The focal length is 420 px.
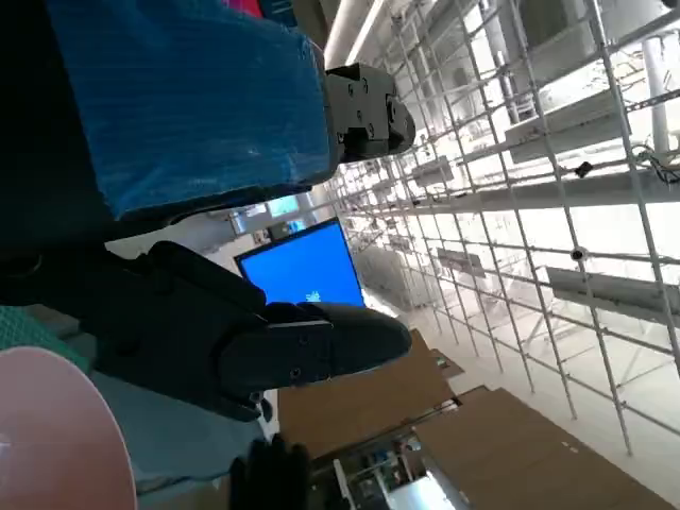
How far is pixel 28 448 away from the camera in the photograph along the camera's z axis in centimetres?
28.8

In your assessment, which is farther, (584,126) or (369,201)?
(369,201)

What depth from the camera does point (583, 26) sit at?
2494 mm

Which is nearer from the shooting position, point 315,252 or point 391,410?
point 315,252

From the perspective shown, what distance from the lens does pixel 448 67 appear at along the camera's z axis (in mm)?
3943

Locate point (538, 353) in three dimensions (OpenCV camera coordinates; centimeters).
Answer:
(194.7, 93.3, 404.3)

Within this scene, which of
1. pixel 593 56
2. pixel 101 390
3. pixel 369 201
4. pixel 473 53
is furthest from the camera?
pixel 369 201

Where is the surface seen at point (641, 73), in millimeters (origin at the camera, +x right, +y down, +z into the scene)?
(1692, -1028, 2307)

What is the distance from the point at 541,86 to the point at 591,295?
162.8cm

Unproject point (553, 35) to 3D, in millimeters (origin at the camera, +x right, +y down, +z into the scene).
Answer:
(1397, -1448, 2687)

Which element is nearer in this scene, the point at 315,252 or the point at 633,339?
the point at 315,252

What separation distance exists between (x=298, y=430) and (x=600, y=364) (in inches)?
99.15

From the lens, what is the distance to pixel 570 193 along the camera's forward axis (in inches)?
117.48

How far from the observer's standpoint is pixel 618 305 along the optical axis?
3.038m

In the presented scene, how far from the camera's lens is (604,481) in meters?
2.577

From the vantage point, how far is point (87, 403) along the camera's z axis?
1.029 feet

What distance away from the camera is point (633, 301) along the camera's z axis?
9.545 feet

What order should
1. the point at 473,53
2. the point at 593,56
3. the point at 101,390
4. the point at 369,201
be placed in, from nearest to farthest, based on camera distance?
the point at 101,390, the point at 593,56, the point at 473,53, the point at 369,201

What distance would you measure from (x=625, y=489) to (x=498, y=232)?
94.37 inches

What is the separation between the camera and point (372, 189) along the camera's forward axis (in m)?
6.001

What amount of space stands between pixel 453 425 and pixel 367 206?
3.459m

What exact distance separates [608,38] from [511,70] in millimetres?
868

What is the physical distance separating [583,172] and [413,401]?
7.429 feet
